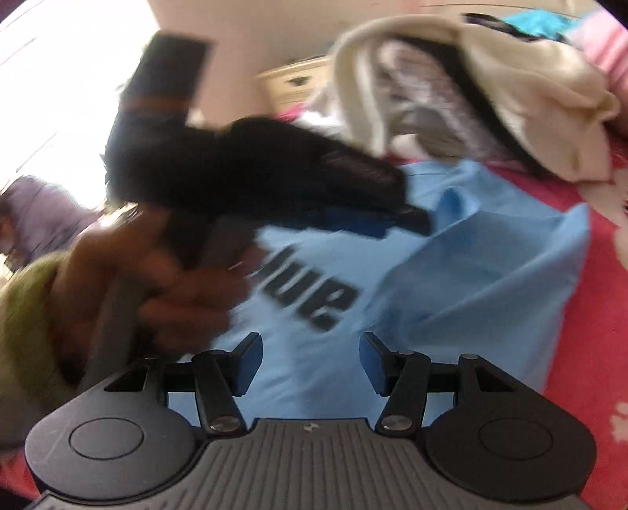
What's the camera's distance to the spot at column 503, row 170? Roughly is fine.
26 cm.
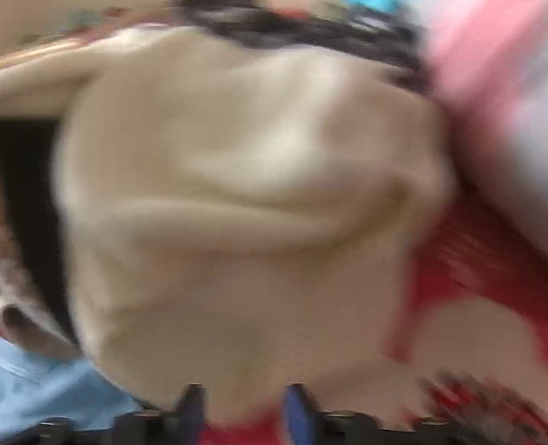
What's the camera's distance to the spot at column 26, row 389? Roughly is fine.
22 cm.
